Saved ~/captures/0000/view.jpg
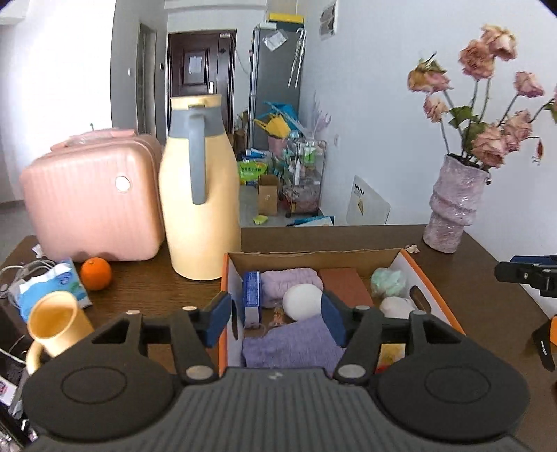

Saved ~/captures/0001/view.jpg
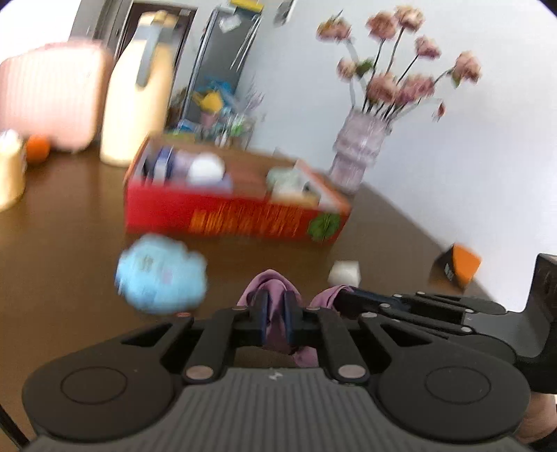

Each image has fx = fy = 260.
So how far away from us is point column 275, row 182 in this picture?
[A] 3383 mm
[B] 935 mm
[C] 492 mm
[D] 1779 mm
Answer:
[C] 492 mm
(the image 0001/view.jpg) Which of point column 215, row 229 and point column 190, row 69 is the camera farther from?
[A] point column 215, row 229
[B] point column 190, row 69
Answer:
[B] point column 190, row 69
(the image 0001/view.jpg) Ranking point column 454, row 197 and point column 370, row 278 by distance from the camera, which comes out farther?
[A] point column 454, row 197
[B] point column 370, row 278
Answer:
[A] point column 454, row 197
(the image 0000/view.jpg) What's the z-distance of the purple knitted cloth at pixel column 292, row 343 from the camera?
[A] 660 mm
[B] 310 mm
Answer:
[B] 310 mm
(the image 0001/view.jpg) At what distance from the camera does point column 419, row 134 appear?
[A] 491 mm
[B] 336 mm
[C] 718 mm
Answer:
[C] 718 mm
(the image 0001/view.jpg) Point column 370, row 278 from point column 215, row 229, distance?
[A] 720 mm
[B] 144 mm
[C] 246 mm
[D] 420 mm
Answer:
[C] 246 mm
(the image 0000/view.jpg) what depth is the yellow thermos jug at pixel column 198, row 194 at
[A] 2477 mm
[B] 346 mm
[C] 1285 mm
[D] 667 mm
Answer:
[B] 346 mm
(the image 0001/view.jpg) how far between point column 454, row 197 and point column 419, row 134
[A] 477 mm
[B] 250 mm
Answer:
[B] 250 mm
